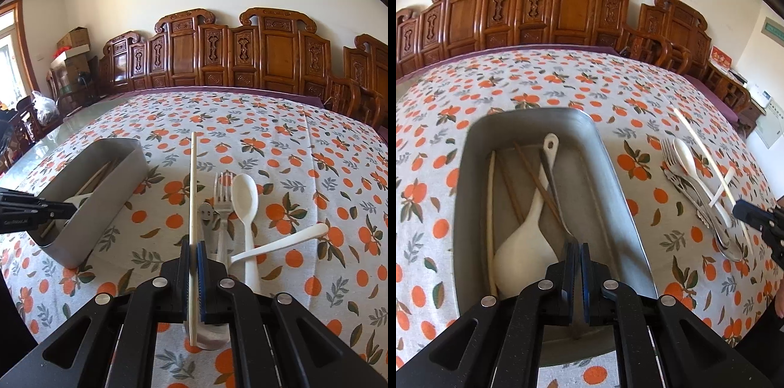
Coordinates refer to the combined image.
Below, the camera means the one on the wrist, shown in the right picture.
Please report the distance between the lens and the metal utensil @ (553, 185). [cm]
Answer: Depth: 18.4 centimeters.
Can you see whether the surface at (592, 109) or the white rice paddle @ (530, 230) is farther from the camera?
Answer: The farther one is the surface at (592, 109).
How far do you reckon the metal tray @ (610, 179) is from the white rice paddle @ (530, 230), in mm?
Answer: It's about 75 millimeters.
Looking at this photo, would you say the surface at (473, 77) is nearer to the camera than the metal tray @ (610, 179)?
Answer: No.
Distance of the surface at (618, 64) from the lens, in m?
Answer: Somewhere near 0.459 meters.
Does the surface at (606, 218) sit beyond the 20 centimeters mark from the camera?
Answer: No.
